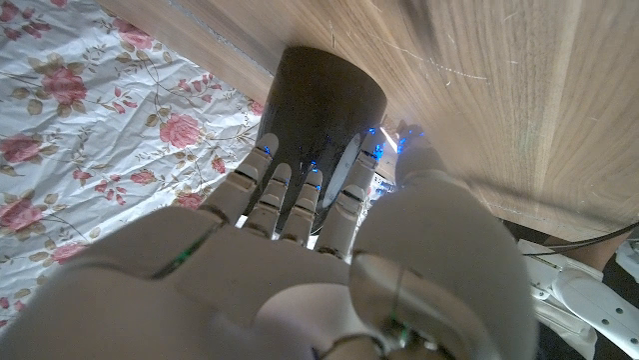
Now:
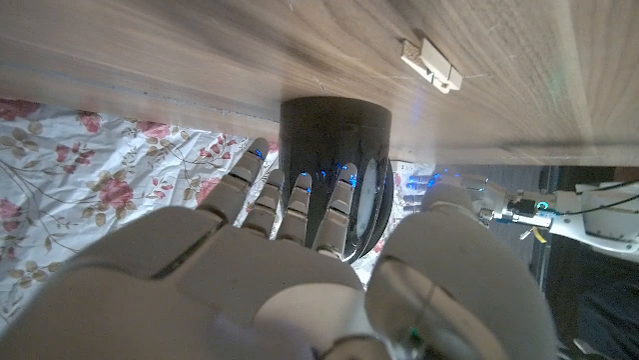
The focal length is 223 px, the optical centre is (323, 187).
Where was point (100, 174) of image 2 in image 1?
[50, 56]
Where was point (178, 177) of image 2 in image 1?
[145, 98]
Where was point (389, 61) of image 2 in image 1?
[408, 26]
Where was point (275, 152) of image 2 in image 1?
[259, 115]
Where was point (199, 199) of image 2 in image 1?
[163, 131]
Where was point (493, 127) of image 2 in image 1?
[468, 153]
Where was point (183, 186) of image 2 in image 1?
[148, 110]
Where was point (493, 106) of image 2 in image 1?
[477, 124]
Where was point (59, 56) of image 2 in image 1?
out of view
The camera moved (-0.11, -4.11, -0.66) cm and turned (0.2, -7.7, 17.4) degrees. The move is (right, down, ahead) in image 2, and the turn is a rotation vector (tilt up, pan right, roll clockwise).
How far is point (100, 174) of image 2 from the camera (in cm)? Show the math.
In image 1: (50, 56)
Lens distortion: small, but non-square pixels can throw off triangulation
Depth: about 46.7 cm
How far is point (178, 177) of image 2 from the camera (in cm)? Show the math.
In image 1: (145, 98)
Lens distortion: small, but non-square pixels can throw off triangulation
Depth: about 54.9 cm
